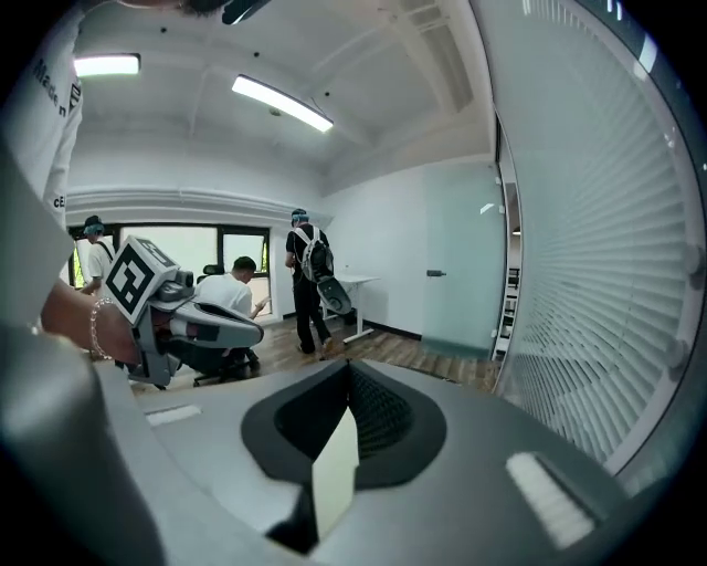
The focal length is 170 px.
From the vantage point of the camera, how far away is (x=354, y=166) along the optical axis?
2774 mm

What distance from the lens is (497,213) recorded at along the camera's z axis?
1.391 metres

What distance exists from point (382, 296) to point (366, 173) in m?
2.125

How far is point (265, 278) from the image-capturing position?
3.094 meters

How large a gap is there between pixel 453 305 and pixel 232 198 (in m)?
3.146

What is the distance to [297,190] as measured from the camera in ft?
9.707

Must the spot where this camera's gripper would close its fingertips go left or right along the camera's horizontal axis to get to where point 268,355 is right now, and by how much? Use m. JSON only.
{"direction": "left", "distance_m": 1.036}

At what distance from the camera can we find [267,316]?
310.1 cm

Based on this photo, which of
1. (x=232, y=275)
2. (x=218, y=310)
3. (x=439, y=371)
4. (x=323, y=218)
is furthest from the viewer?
(x=323, y=218)

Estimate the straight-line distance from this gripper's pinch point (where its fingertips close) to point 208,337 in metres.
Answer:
0.139

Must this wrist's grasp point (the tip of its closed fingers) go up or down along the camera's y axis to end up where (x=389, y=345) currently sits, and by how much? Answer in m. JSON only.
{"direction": "down", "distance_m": 0.851}

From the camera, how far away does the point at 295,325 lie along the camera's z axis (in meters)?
2.942

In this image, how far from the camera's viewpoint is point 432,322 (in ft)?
6.400

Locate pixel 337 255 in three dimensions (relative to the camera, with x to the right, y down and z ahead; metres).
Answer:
(-0.258, -0.437, 3.201)

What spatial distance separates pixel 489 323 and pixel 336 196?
10.660 feet

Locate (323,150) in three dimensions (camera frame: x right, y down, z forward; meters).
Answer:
(-0.538, -2.484, 2.775)

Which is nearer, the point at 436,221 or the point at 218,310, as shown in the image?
the point at 218,310

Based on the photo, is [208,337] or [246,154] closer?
[208,337]

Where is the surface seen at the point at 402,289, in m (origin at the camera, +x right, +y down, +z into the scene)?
(0.739, 0.151, 2.321)

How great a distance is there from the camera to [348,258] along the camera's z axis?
9.894 ft

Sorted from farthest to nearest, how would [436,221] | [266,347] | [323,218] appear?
[323,218] > [266,347] > [436,221]

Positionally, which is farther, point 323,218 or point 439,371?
point 323,218

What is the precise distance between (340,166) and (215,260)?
292.5cm

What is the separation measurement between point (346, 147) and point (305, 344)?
3.440 metres

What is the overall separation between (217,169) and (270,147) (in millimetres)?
1031

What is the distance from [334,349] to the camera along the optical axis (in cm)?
204.7

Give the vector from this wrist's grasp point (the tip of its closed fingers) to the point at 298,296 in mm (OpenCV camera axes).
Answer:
(-581, 154, 1733)
